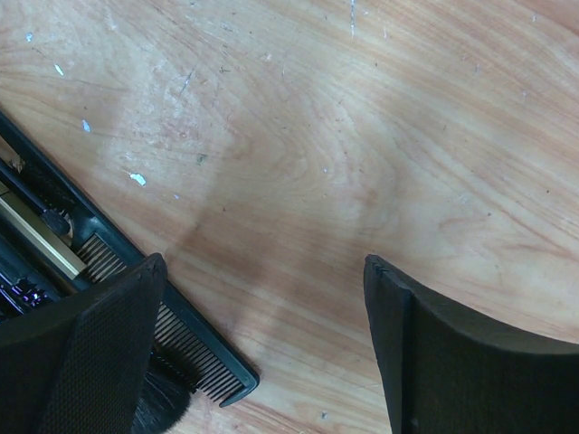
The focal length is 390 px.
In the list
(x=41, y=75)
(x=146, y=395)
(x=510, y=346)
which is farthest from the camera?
(x=146, y=395)

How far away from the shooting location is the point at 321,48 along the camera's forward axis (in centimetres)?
13.3

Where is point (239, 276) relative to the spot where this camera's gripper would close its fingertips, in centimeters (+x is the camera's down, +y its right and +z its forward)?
(0.5, -1.1, 0.6)

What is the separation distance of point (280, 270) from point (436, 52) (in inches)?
3.79

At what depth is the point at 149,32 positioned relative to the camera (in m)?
0.132

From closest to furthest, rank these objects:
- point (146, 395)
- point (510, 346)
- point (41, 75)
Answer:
point (510, 346), point (41, 75), point (146, 395)

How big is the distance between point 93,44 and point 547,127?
0.533 ft

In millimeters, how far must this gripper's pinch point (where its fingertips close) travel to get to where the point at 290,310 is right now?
24

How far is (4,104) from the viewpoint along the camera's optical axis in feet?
0.454

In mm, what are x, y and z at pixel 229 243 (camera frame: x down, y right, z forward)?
(10, -23, 151)

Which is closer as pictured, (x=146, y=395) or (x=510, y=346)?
(x=510, y=346)

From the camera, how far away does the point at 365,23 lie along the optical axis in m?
0.130

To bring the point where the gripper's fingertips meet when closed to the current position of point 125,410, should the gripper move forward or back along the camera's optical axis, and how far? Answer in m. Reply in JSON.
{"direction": "back", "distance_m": 0.042}

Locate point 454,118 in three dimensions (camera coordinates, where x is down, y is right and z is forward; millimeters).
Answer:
(-35, 58, 138)

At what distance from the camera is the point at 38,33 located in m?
0.132

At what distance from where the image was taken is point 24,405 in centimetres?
6.5

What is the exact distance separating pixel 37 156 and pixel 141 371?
0.088 metres

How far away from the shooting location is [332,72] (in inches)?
5.30

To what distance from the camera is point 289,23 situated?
131mm

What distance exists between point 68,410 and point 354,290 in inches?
4.15

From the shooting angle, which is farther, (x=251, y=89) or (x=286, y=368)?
(x=286, y=368)

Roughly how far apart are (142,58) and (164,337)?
0.109 m

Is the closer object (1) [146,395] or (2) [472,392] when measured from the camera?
(2) [472,392]

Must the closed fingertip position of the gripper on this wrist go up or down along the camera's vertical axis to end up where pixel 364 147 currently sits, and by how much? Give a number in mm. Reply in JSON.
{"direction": "up", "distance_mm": 44}

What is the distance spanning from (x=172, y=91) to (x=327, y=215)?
2.83 inches

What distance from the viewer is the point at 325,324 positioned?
0.159 meters

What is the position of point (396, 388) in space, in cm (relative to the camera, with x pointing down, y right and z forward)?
(4.7, 2.9, 10.8)
